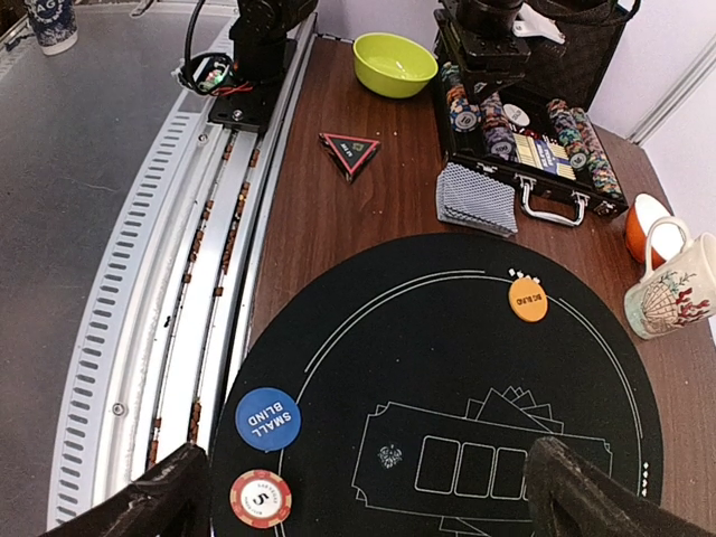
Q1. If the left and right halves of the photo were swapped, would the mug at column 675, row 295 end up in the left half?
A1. Yes

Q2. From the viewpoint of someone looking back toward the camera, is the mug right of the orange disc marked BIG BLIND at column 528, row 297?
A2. No

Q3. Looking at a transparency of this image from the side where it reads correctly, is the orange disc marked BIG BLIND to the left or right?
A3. Right

